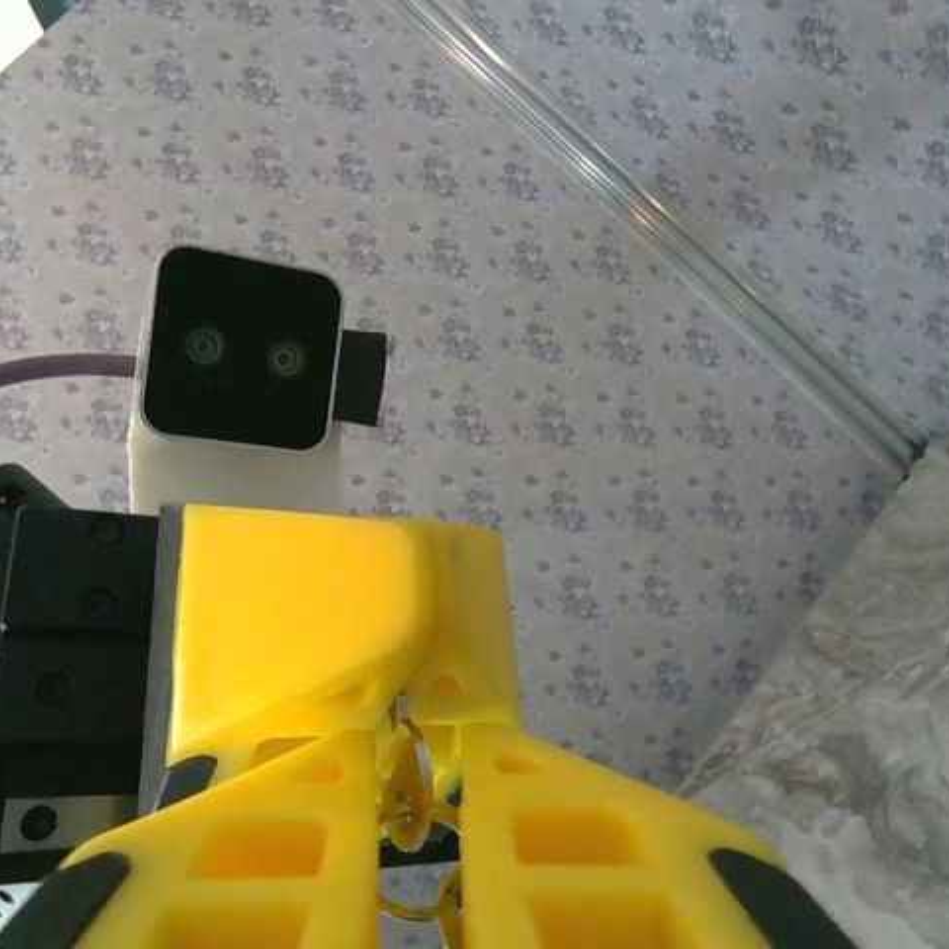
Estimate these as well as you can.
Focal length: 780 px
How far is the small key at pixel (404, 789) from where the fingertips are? approximately 0.8 centimetres
